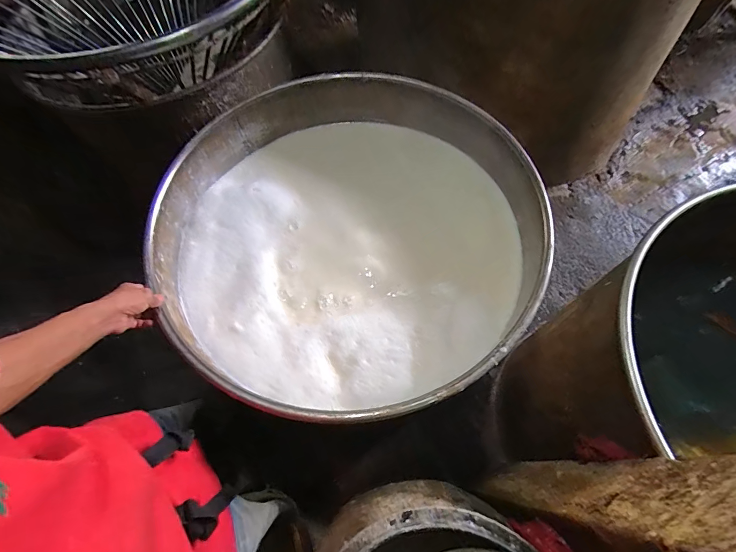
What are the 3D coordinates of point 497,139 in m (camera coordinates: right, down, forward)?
(0.284, -0.302, 0.824)

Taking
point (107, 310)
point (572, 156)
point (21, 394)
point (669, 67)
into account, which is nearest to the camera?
point (21, 394)

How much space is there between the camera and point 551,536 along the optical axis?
1.862ft

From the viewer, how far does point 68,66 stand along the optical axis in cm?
71.0

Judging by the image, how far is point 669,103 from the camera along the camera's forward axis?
1.994 metres

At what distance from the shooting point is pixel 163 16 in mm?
1099

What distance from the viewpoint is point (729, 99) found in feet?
6.682

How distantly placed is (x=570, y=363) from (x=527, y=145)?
46.82 inches

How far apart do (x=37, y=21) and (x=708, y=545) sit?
1.594 meters

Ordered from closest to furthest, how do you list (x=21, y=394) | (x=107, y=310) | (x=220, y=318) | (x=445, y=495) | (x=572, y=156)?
1. (x=21, y=394)
2. (x=107, y=310)
3. (x=445, y=495)
4. (x=220, y=318)
5. (x=572, y=156)

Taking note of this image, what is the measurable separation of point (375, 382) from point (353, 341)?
0.297ft

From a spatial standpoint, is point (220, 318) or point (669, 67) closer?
point (220, 318)

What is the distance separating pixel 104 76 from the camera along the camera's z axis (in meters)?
0.726

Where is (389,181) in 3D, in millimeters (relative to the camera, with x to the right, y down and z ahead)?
(48, -223, 878)

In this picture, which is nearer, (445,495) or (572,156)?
(445,495)

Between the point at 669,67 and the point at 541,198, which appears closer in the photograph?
the point at 541,198

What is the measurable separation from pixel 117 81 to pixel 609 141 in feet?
6.004

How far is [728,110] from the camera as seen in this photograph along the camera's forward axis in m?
1.996

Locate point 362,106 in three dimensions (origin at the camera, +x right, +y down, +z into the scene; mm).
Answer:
(-17, -447, 978)

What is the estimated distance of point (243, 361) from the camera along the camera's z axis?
712 mm

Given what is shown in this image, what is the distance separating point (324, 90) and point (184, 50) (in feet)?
1.028

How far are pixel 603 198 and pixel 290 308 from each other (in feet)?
5.287

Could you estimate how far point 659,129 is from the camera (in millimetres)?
1916
